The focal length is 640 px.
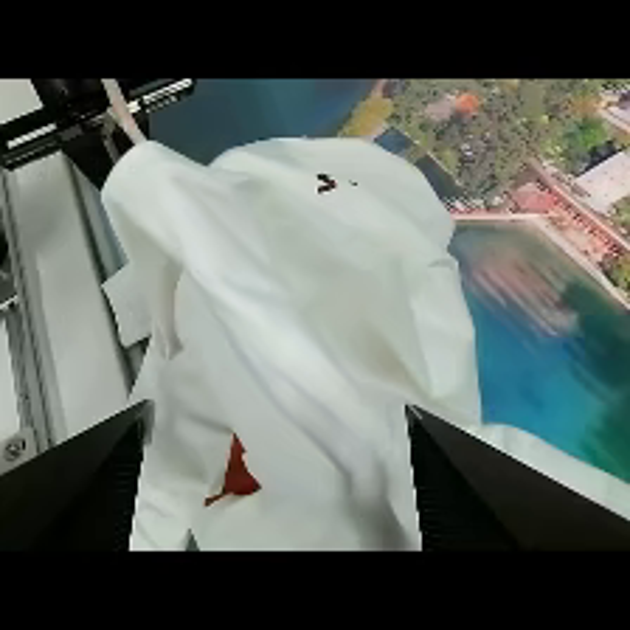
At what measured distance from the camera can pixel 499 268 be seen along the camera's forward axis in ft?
1.601

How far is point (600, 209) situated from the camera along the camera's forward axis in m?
0.483

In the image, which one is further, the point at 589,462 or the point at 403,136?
the point at 403,136

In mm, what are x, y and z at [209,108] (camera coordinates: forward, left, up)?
(730, 72, 273)

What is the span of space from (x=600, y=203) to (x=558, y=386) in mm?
156

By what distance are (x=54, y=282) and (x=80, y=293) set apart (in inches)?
1.76

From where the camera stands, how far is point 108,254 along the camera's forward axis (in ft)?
2.238

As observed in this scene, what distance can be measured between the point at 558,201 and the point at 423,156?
128mm

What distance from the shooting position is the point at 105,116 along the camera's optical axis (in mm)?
437

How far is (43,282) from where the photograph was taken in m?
0.699

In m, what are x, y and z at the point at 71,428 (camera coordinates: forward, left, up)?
(0.581, 0.182, -0.072)

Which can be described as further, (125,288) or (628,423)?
(125,288)

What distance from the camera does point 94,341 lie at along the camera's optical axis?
62.7cm

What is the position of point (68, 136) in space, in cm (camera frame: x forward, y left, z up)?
(44.0, 13.9, 14.5)

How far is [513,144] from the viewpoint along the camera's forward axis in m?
0.545

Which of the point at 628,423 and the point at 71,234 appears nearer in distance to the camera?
the point at 628,423

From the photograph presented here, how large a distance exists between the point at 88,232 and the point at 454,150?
0.395 m

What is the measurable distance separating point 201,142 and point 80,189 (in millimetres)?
163

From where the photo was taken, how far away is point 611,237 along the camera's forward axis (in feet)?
1.533

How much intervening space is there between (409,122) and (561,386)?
306mm

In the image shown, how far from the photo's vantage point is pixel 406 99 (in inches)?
24.76
